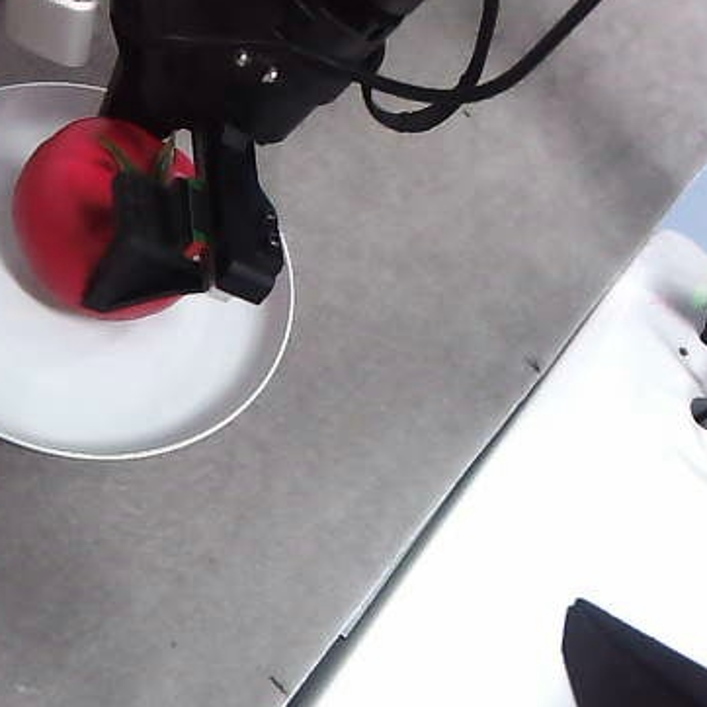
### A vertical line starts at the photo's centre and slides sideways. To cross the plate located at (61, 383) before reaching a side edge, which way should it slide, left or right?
left

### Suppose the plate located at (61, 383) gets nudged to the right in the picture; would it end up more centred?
yes

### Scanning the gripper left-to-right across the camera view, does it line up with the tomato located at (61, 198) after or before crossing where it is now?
before

